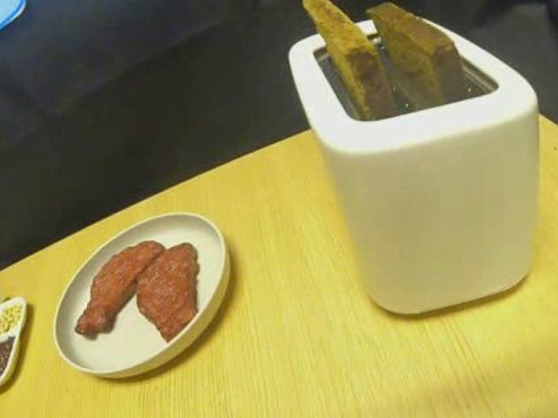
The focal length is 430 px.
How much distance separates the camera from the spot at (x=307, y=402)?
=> about 24.1 cm
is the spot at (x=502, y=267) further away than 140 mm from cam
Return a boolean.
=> true
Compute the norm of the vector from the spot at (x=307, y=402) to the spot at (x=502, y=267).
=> about 15.2 cm
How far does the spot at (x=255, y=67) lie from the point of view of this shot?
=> about 56.0 cm
